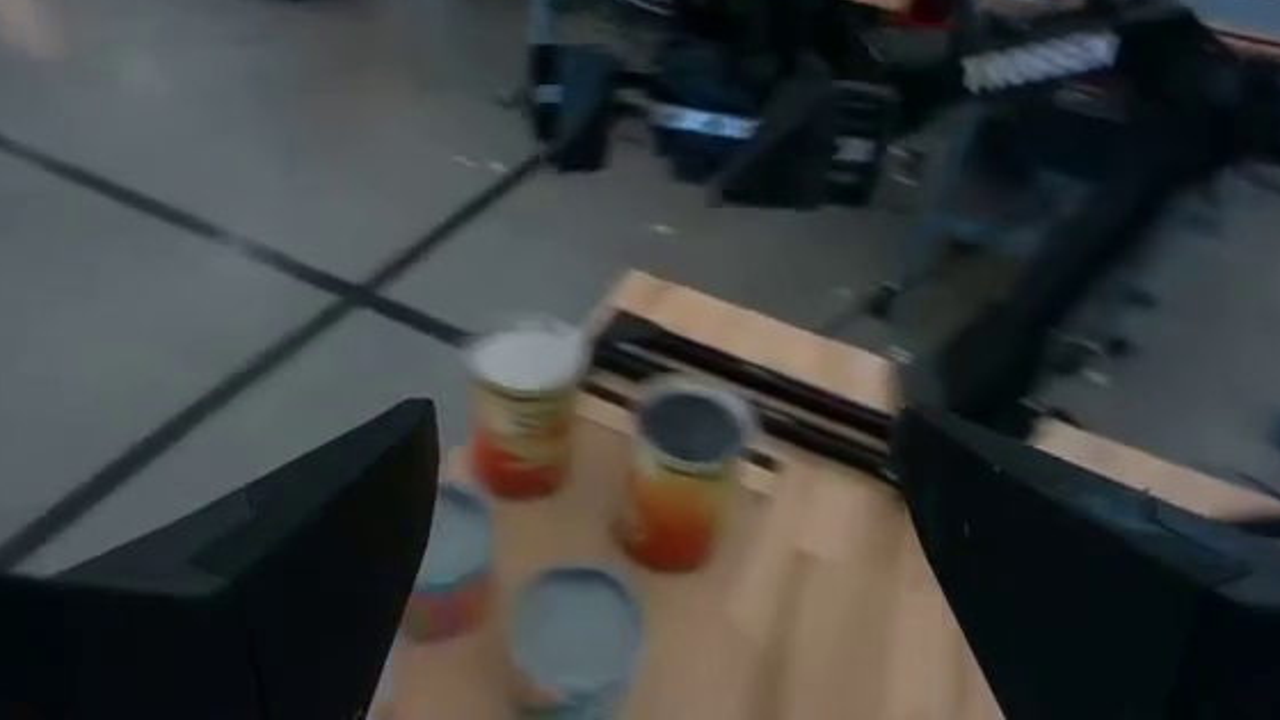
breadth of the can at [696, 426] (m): 0.053
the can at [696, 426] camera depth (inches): 15.9
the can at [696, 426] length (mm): 108
